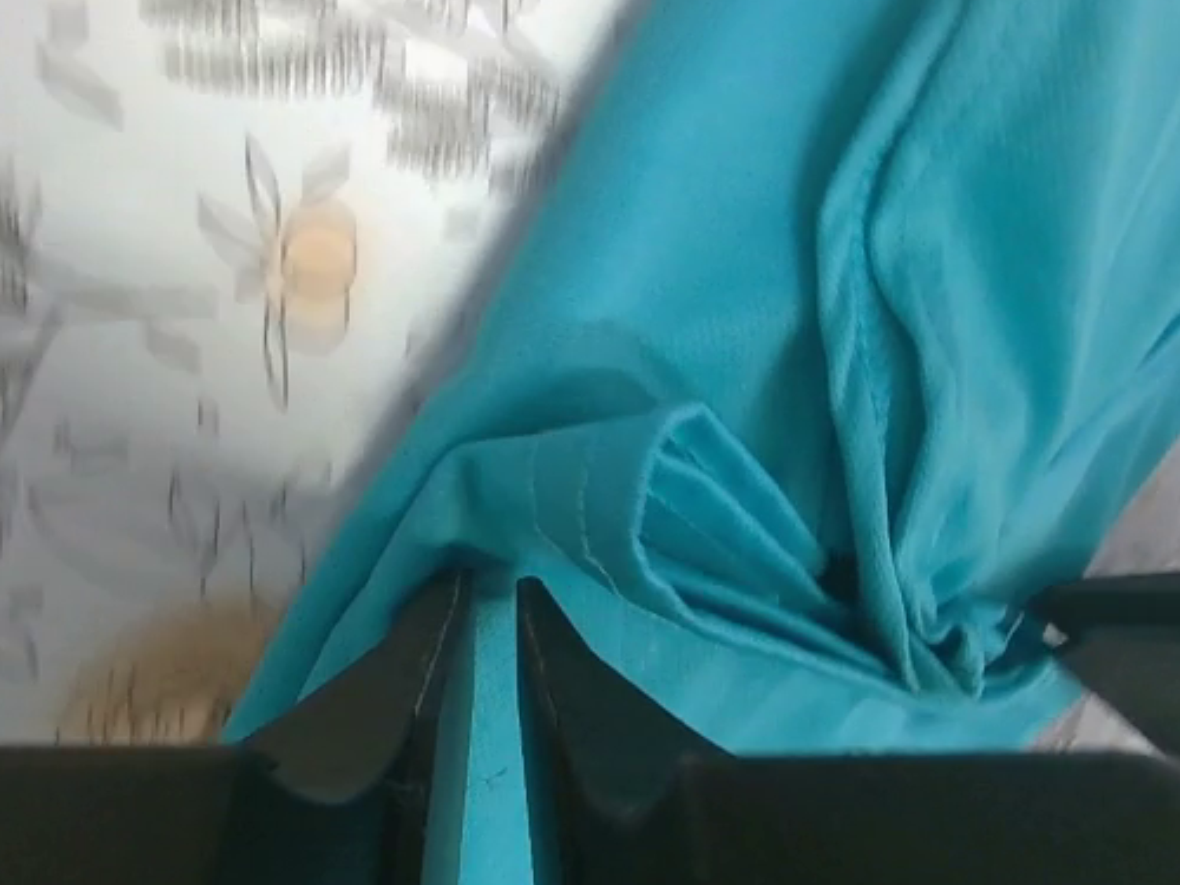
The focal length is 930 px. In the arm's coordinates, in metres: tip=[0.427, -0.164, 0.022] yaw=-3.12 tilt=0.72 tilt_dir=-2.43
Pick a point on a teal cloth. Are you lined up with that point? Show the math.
Teal cloth: at (888, 270)
Spot straight below the gripper: (483, 589)
Error right in the picture ≈ 0.087 m
Error up in the picture ≈ 0.042 m
Picture right, in the arm's axes = (cos(yaw), sin(yaw)) = (cos(-3.12), sin(-3.12)) = (-1.000, -0.022)
Picture up, in the arm's axes = (-sin(yaw), cos(yaw)) = (0.022, -1.000)
Move = error right × picture right + error up × picture up = 0.087 × (-1.000, -0.022) + 0.042 × (0.022, -1.000) = (-0.086, -0.044) m
Target = tip + move = (0.427, -0.164) + (-0.086, -0.044) = (0.341, -0.208) m
Length of the move = √((-0.086)² + (-0.044)²) = 0.097 m
Lined up (within 0.02 m)? 0.097 ≥ 0.02, so no
